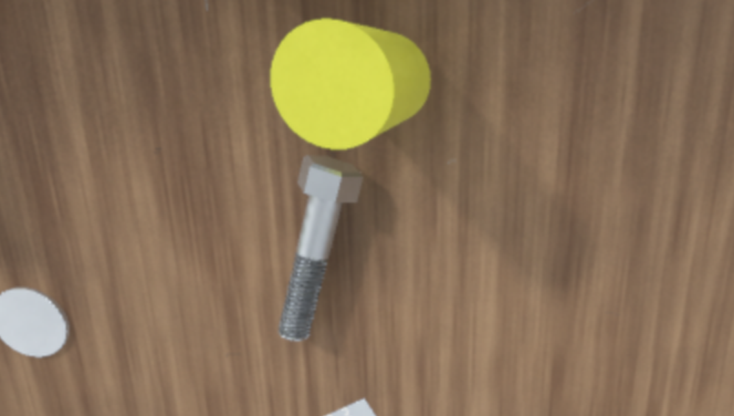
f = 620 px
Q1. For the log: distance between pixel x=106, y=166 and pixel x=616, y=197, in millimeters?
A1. About 156 millimeters.

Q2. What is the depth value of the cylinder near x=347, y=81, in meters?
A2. About 0.133 meters.

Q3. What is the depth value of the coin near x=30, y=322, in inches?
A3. About 9.2 inches.

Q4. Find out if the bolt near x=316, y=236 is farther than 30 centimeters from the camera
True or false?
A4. False.

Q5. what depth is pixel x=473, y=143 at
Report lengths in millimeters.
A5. About 187 millimeters.

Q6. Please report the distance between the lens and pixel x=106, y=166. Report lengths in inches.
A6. About 8.5 inches.

